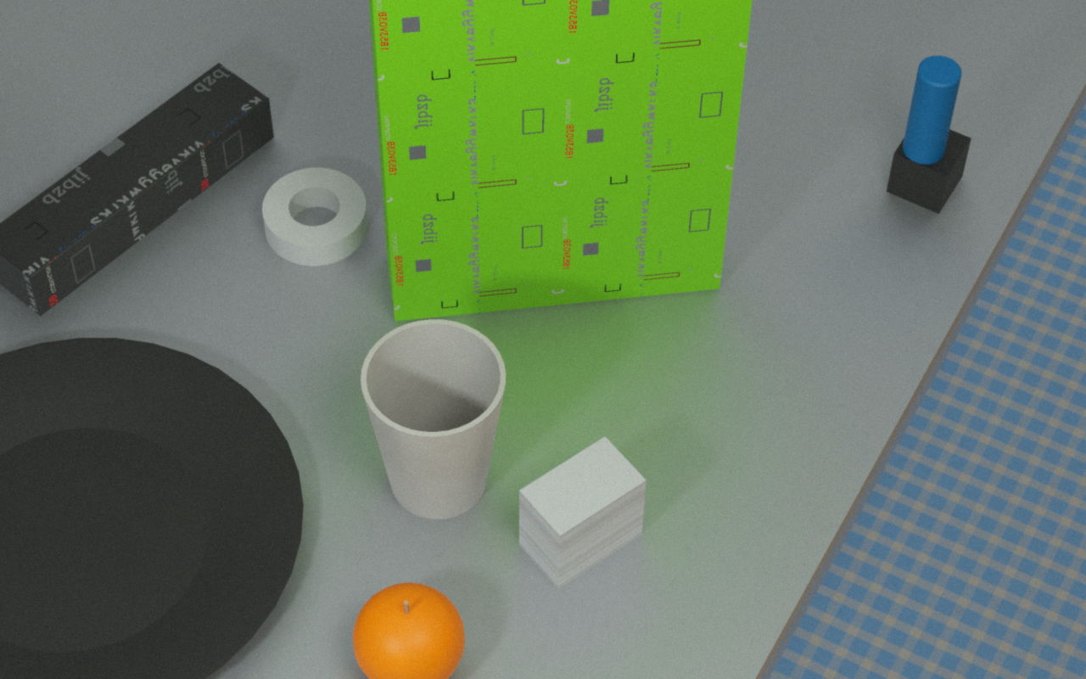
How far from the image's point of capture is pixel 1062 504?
2086mm

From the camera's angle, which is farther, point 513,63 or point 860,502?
point 860,502

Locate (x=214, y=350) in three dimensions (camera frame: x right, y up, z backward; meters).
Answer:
(-0.199, -0.007, -1.395)

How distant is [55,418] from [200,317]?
0.11m

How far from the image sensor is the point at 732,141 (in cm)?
131.8

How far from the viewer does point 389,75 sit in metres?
1.24

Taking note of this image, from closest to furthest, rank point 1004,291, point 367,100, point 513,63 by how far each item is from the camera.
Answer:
point 513,63, point 367,100, point 1004,291

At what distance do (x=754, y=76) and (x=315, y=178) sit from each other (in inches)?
12.02

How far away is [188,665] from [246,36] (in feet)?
1.60

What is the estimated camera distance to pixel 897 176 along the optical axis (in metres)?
1.46

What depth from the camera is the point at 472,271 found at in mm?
1380

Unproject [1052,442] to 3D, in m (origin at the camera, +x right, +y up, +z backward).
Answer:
(0.470, -0.095, -2.127)

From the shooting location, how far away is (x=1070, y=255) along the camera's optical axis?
7.421 feet

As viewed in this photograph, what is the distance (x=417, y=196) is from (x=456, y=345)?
9.2cm

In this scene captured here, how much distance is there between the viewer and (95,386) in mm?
1365

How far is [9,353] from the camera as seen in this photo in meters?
1.37

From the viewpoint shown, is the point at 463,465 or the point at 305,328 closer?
the point at 463,465

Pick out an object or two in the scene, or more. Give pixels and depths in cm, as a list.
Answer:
- cube (929,177): 144.6 cm
- box (131,187): 142.2 cm
